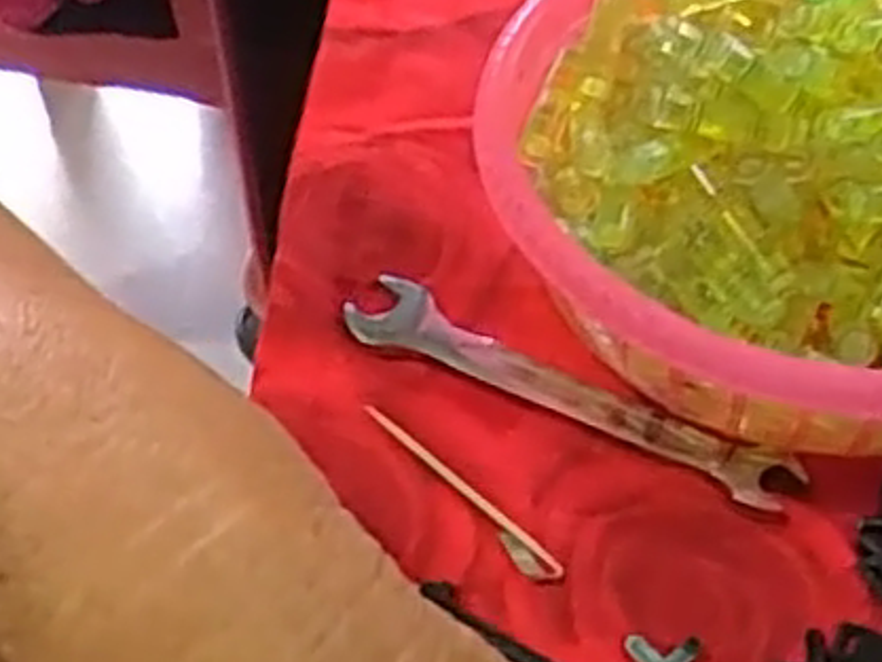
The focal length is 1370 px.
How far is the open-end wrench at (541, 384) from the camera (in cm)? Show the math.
Edges: (350, 302), (798, 489)
Physical size across the line of sight ≈ 11.8 cm
Size in pixels = √((798 − 350)² + (489 − 302)²) = 485 px
Depth = focal length × physical size / size in pixels = 1370 × 11.8 / 485 = 33.3 cm
